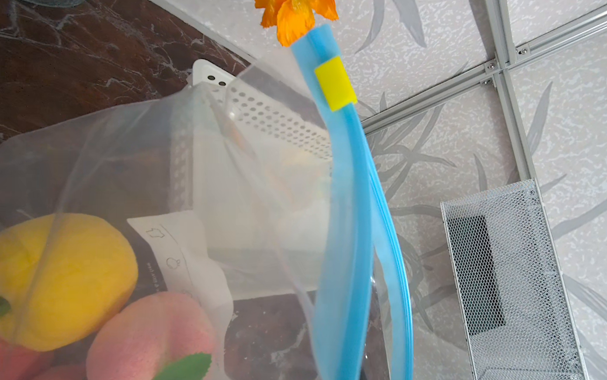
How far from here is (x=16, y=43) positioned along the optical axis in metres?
0.324

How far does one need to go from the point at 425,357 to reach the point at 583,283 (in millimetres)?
374

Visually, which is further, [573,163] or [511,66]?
[511,66]

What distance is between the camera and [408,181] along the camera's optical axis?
76.7 cm

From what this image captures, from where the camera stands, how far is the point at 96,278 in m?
0.213

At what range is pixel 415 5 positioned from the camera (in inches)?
20.54

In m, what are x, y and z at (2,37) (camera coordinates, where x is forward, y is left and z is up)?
(0.317, 0.265, 0.126)

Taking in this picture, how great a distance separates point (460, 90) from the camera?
696mm

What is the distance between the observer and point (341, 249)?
0.068m

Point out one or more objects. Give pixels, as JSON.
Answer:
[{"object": "white label", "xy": [189, 249]}, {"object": "clear zip-top bag", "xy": [110, 157]}]

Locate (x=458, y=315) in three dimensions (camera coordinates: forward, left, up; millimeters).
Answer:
(634, -369, -279)

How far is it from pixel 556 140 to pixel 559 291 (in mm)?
298

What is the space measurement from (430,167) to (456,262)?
26.3 cm

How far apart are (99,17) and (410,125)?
0.660 m

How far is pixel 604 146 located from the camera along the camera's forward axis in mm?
509

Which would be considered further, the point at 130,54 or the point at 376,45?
the point at 376,45

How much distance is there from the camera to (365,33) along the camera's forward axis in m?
0.574

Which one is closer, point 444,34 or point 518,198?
point 518,198
